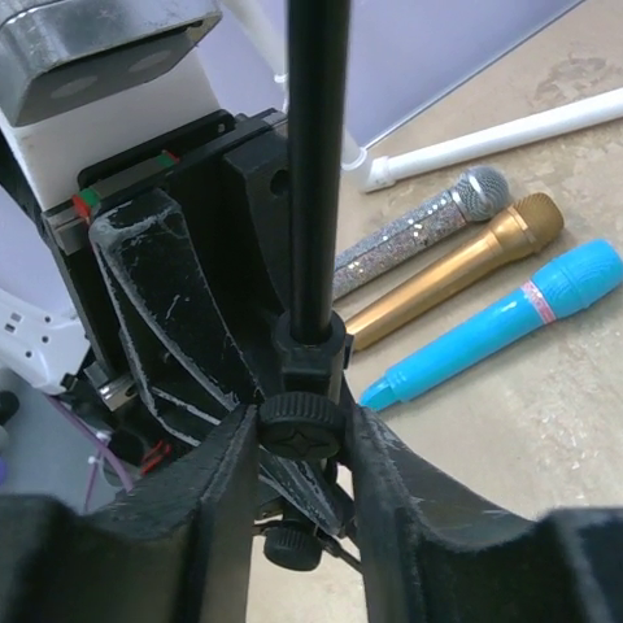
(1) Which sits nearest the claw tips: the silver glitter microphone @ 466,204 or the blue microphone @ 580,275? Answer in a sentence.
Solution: Of the silver glitter microphone @ 466,204 and the blue microphone @ 580,275, the fingers are closer to the blue microphone.
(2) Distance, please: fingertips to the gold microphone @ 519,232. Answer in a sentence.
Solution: From the end effector fingertips to the gold microphone @ 519,232 it is 0.380 meters.
